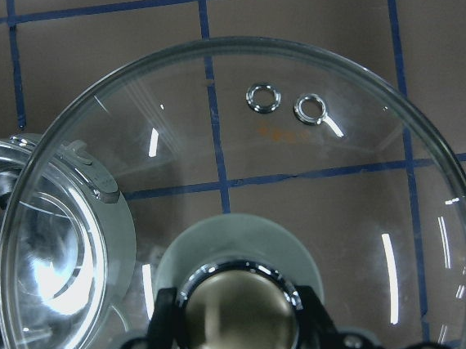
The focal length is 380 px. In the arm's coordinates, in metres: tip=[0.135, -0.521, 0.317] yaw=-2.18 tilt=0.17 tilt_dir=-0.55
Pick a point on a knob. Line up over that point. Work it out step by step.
Knob: at (239, 319)
Spot straight below the gripper: (234, 308)
Offset right in the picture ≈ 0.001 m
Offset up in the picture ≈ 0.004 m
Picture right, in the arm's axes = (cos(yaw), sin(yaw)) = (cos(-2.18), sin(-2.18)) = (-0.572, -0.820)
Picture up, in the arm's axes = (-sin(yaw), cos(yaw)) = (0.820, -0.572)
Move = offset right × picture right + offset up × picture up = 0.001 × (-0.572, -0.820) + 0.004 × (0.820, -0.572) = (0.003, -0.003) m
Target = tip + move = (0.135, -0.521) + (0.003, -0.003) = (0.138, -0.524) m
Distance to move = √(0.003² + (-0.003)²) = 0.004 m
Lined up before moving (within 0.02 m)? 0.004 < 0.02, so yes
